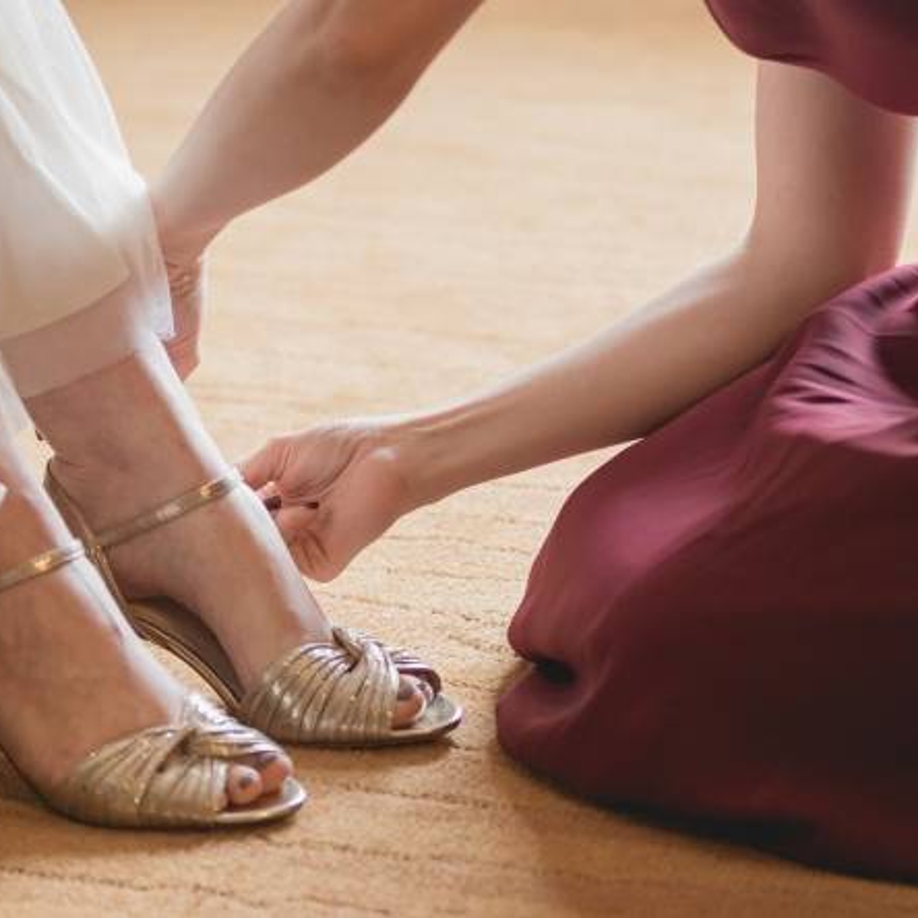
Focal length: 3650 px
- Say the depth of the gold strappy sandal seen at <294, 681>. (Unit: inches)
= 70.7
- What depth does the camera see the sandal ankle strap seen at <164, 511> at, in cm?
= 182.5
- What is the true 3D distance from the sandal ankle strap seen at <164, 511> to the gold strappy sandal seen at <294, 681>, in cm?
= 11.0
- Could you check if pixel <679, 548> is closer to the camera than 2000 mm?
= Yes.
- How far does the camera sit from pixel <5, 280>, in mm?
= 1753
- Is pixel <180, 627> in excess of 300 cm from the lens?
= No.
